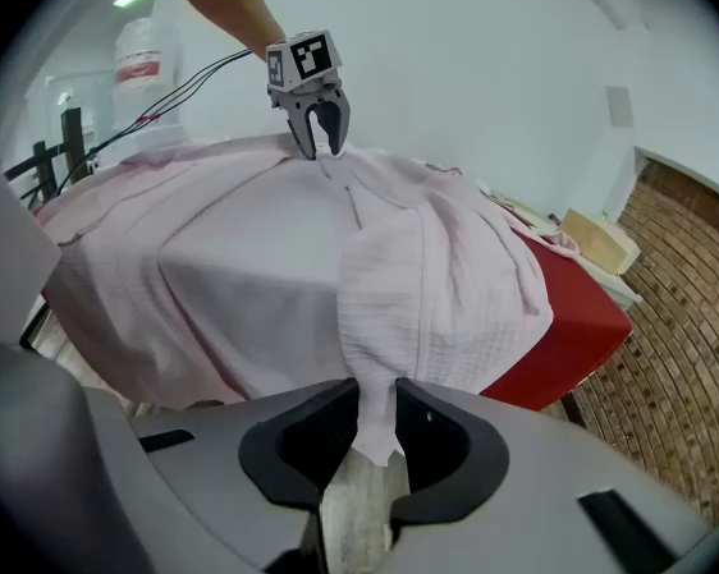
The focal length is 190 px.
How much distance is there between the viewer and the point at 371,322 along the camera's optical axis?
0.323 ft

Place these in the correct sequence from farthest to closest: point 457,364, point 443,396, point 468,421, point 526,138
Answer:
point 526,138 > point 457,364 > point 443,396 > point 468,421

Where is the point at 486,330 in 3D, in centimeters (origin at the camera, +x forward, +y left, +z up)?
(9.5, -7.1, -2.5)

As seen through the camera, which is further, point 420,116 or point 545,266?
point 420,116

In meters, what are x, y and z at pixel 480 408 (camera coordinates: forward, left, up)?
(0.065, -0.050, -0.052)

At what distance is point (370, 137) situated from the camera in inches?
24.99

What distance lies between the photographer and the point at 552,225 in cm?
49.9

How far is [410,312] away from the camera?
97 millimetres

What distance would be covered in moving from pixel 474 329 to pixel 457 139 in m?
0.858

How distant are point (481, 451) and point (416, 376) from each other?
5.9 centimetres

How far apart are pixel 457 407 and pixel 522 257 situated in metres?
0.108

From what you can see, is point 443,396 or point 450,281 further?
point 450,281

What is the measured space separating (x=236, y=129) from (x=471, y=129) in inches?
37.36

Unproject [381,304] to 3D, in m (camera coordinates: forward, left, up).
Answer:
(0.098, -0.011, -0.009)

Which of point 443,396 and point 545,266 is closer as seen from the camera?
point 443,396

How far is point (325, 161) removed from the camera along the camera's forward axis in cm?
26.4

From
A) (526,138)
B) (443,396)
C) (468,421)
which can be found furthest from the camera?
(526,138)

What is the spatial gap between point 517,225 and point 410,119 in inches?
24.97

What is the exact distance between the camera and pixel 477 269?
10.2 cm

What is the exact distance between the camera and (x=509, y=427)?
4.9 centimetres

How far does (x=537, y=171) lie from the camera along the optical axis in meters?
0.614

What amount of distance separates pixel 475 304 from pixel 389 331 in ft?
0.164

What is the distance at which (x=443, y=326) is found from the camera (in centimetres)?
9.5
